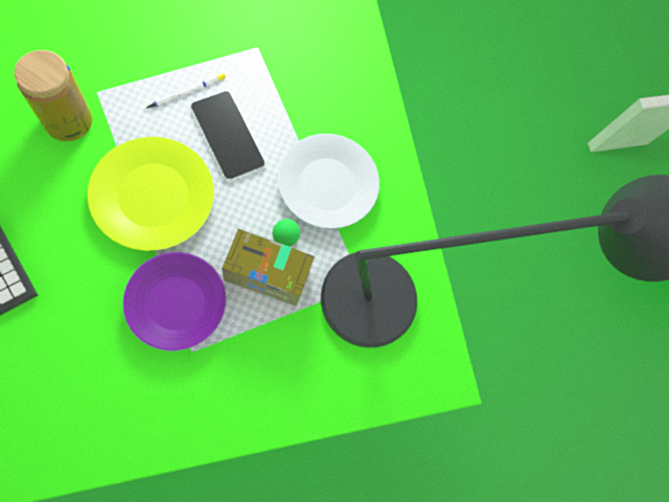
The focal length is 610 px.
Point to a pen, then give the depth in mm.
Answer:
(186, 91), 979 mm

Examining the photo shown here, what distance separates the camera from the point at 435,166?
6.641 ft

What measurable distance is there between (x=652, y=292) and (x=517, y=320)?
0.49 m

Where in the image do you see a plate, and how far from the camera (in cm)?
(328, 181), 97.4 cm

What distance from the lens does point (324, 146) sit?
0.98 metres

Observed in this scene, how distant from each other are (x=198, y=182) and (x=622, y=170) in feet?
5.61

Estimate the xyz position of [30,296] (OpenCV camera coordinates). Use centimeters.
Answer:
(-42.6, 6.4, 85.1)

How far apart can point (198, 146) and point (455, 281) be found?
1154mm

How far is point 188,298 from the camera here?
2.913 ft

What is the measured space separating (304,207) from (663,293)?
5.135ft

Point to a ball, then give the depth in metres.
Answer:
(285, 232), 0.898 metres

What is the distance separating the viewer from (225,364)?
873 mm

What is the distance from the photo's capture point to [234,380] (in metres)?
0.87

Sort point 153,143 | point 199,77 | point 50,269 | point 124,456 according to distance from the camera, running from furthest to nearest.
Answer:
1. point 199,77
2. point 153,143
3. point 50,269
4. point 124,456

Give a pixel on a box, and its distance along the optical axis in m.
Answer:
[267, 267], 0.848 m

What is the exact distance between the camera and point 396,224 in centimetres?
97.4

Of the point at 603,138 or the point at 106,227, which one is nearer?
the point at 106,227

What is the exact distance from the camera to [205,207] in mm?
920

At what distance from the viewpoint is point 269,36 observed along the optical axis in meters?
1.04

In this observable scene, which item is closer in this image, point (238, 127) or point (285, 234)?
point (285, 234)

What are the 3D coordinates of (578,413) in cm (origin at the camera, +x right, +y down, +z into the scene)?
(74.4, 49.5, 184.6)
